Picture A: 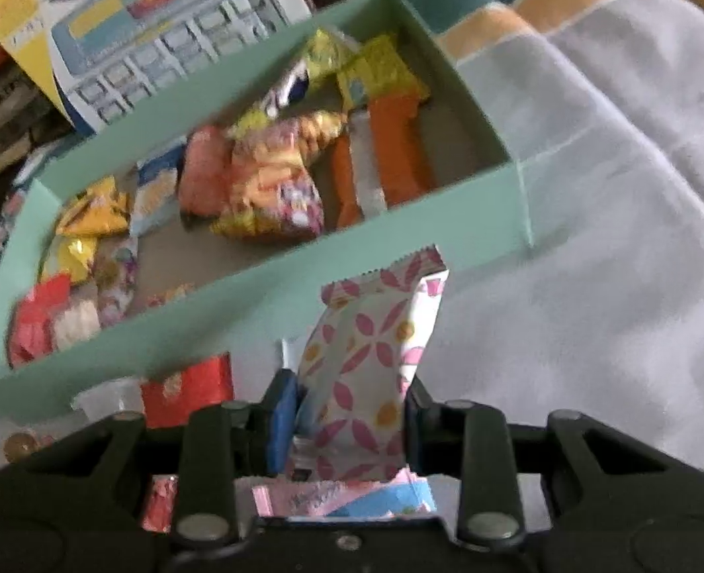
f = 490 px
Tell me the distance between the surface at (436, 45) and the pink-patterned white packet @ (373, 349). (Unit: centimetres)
It's about 20.8 cm.
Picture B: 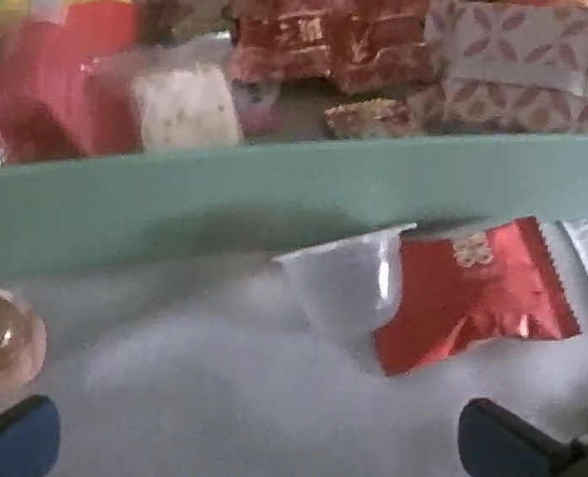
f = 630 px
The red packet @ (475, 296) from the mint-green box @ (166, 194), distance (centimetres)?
~10.6 cm
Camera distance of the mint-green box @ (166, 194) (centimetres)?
Close to 17.9 cm.
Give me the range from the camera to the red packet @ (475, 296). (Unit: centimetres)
The depth is 20.5 cm.
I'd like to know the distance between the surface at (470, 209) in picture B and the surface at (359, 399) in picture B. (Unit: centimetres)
approx 7.9 cm
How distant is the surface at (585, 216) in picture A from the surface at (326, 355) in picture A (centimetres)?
Best guess: 16.2 cm.
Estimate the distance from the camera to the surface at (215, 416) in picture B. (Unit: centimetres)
18.8 cm, roughly.
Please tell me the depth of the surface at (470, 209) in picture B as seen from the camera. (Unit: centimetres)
22.1 cm or so.
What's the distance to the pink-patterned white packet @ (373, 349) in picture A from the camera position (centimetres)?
That's 12.4 cm.
